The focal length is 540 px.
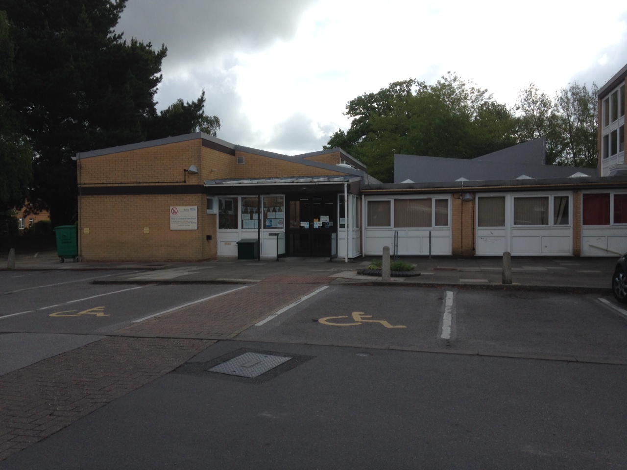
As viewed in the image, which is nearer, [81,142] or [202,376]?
[202,376]

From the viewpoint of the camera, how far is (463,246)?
2056 centimetres

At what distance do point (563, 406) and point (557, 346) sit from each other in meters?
2.62

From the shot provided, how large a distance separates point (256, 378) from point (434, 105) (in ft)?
156

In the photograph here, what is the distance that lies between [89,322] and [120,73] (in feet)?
93.9

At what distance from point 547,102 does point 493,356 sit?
2042 inches

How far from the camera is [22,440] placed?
440 centimetres

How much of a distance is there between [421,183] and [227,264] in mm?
7855

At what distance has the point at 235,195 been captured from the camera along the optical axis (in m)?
21.1

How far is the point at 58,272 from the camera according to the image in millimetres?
19266

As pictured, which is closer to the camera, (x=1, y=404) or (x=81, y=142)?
(x=1, y=404)

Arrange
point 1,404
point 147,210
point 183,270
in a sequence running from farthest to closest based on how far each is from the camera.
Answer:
1. point 147,210
2. point 183,270
3. point 1,404

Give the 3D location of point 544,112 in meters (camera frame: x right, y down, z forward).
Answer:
(22.57, -11.97, 52.50)

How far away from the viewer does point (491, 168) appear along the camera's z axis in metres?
30.2

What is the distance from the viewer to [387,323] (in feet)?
29.7

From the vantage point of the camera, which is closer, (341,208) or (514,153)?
(341,208)

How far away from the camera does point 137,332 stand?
8.47 m

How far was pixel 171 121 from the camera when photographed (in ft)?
119

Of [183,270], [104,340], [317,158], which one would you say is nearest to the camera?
[104,340]

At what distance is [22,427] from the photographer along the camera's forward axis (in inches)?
185

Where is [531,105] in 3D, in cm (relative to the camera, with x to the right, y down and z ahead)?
(2164, -1288, 5350)

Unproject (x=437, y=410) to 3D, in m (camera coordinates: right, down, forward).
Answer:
(1.16, 1.64, 5.04)

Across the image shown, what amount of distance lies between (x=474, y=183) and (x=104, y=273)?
13773 millimetres
